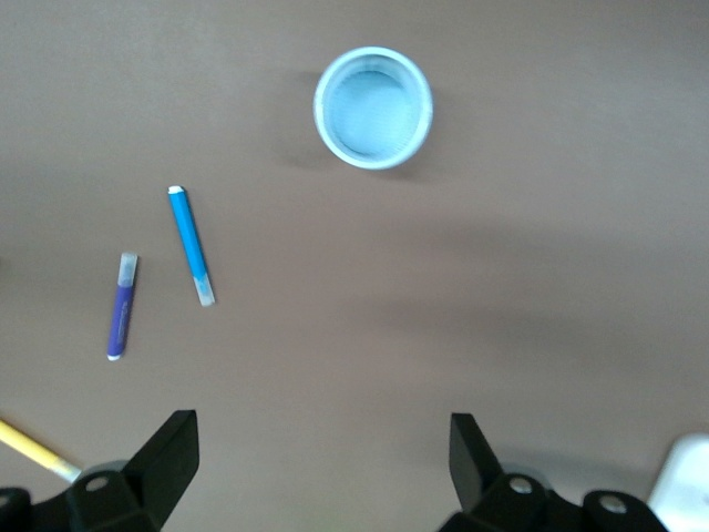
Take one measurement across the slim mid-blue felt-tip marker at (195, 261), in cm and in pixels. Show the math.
True span: about 13.3 cm
Opposite edges: (174, 185), (208, 305)
Apparent span = sqrt((208 - 174)^2 + (305 - 185)^2) = 125 px
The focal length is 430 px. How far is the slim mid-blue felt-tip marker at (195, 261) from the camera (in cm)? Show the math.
Depth = focal length * true span / apparent span = 430 * 13.3 / 125 = 45.8 cm
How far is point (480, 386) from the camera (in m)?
0.512
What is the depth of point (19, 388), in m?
0.513
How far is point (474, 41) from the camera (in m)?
0.401
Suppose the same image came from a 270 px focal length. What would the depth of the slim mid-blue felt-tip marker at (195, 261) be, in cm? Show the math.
Depth = focal length * true span / apparent span = 270 * 13.3 / 125 = 28.7 cm
